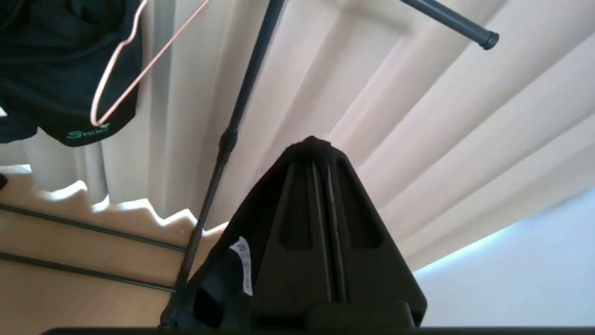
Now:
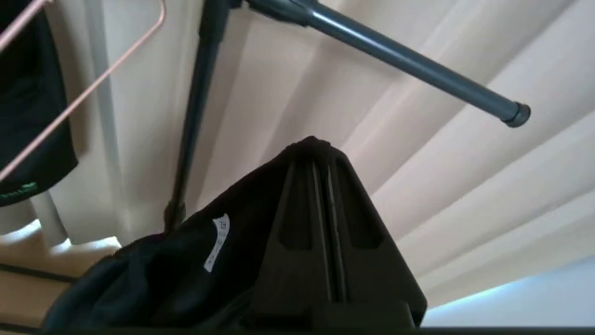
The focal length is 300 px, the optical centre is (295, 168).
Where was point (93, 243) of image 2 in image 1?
[128, 203]
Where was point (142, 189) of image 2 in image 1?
[183, 142]
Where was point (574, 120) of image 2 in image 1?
[543, 67]
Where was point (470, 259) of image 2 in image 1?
[465, 208]
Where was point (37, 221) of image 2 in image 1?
[80, 181]
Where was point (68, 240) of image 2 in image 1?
[107, 198]
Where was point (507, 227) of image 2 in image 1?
[495, 173]
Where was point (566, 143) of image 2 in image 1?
[539, 89]
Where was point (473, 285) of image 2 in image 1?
[468, 236]
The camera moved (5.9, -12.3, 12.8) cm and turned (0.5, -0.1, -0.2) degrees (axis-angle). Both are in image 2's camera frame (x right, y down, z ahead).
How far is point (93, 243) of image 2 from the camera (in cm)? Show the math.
Same point in image 1: (128, 203)
Lens distortion: small
Without the rotation = (128, 203) rotated by (-0.5, 0.1, 0.2) degrees = (128, 205)
Shift in y = 205 − 243 = -38 px
Pixels from centre = 205 − 168 = 37 px
Depth = (focal length × move down − pixels from centre × move ahead) ÷ shift = (300 × (-12.3) − 37 × 12.8) ÷ (-38) = (-3690 − 473.6) ÷ (-38) = -4163.6 ÷ (-38) = 109.6 cm
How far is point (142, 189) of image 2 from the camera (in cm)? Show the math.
Same point in image 1: (183, 142)
Lens distortion: small
Without the rotation = (183, 142) rotated by (-0.5, 0.1, 0.2) degrees = (184, 144)
Shift in y = 144 − 189 = -45 px
Pixels from centre = 144 − 168 = -24 px
Depth = (focal length × move down − pixels from centre × move ahead) ÷ shift = (300 × (-12.3) − (-24) × 12.8) ÷ (-45) = (-3690 − (-307.2)) ÷ (-45) = -3382.8 ÷ (-45) = 75.2 cm
